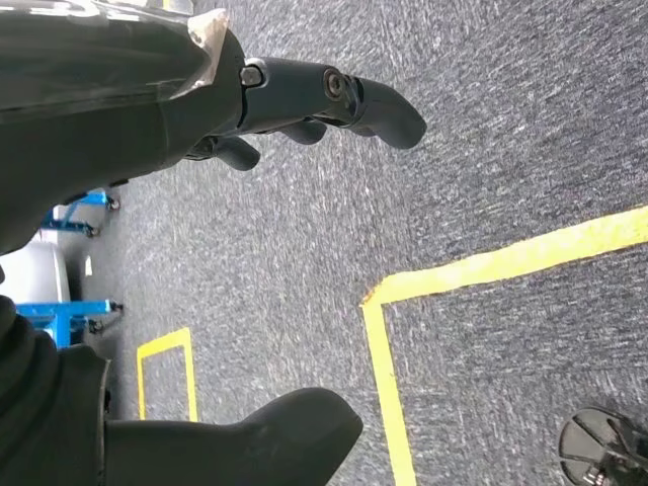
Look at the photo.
For the point at (414, 425) versus the point at (291, 208), closer to the camera is the point at (414, 425).
The real-world distance between the point at (449, 459) and the point at (254, 338) is approximately 42.2 cm.
The distance from the camera to the point at (256, 310) comes out to 83.2 cm.
The distance from the camera to the point at (603, 79) is 43.4 cm.
The distance of the point at (291, 208) from the point at (252, 295) is about 19.6 cm.
